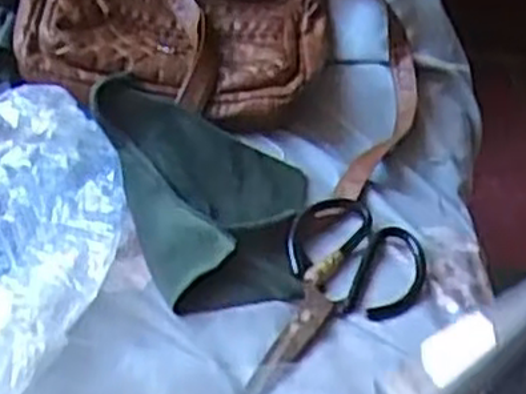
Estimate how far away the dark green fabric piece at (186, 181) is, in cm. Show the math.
Endpoints: (124, 77), (210, 310)
Actual span ≈ 20.7 cm
Span in the image = sqrt((210 - 124)^2 + (310 - 77)^2) = 248 px
Focal length ≈ 920 px
Depth = focal length * actual span / span in the image = 920 * 20.7 / 248 = 76.8 cm
